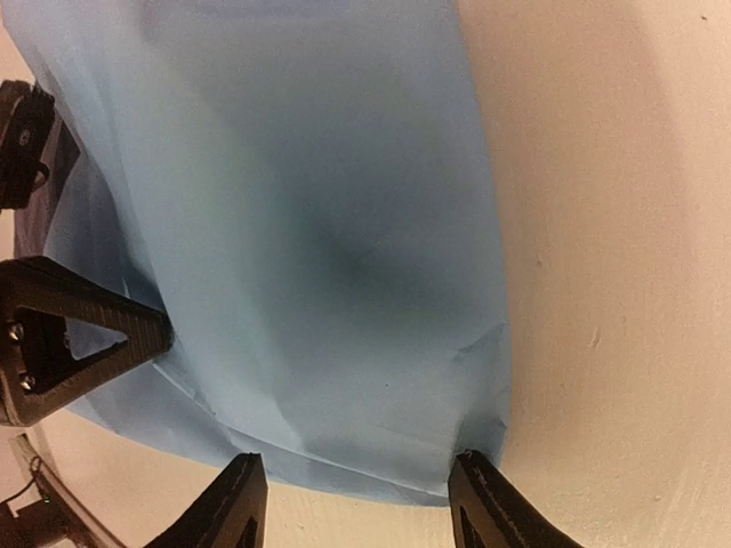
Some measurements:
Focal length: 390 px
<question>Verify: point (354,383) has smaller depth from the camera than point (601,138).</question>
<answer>no</answer>
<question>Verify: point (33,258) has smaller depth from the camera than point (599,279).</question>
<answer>no</answer>
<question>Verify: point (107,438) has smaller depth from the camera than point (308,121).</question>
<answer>no</answer>
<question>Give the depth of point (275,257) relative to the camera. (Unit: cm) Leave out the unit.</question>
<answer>11.4</answer>
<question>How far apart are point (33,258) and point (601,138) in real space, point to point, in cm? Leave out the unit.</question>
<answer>20.8</answer>
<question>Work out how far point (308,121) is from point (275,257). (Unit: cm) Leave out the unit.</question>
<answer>4.0</answer>
